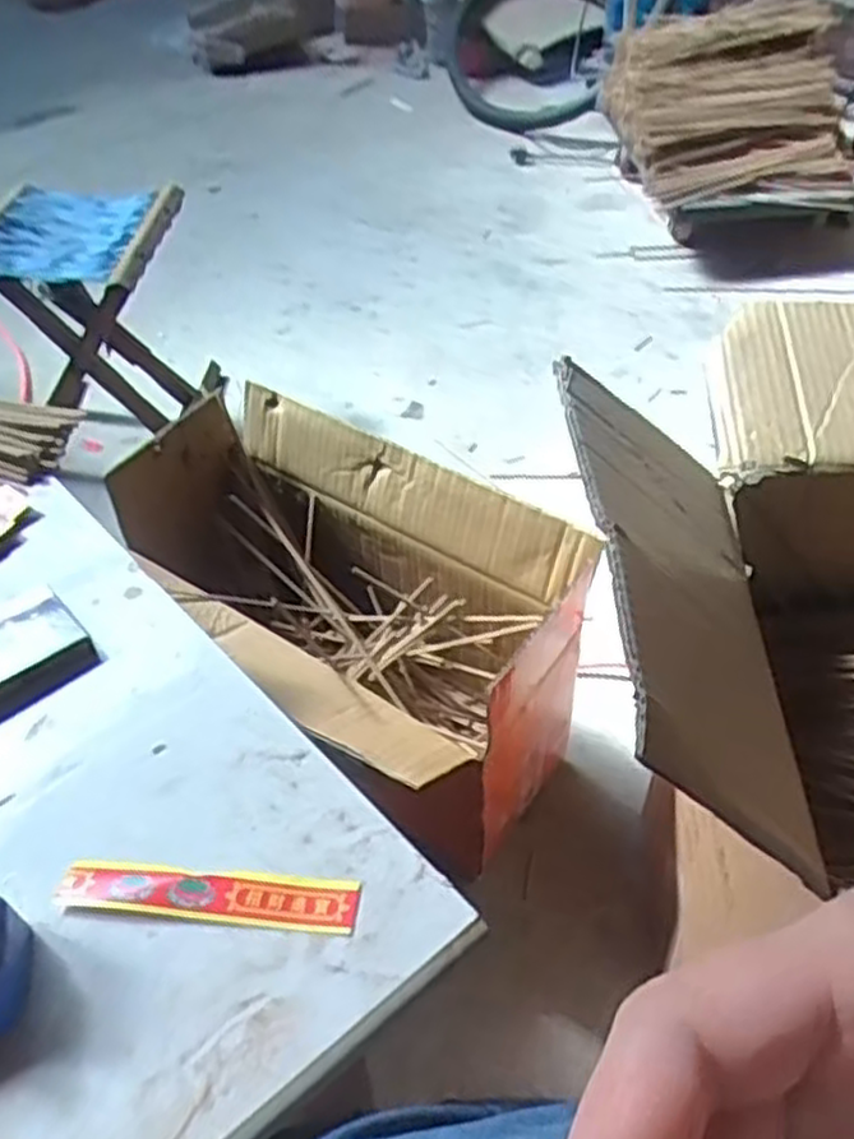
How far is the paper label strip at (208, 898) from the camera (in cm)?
42.5
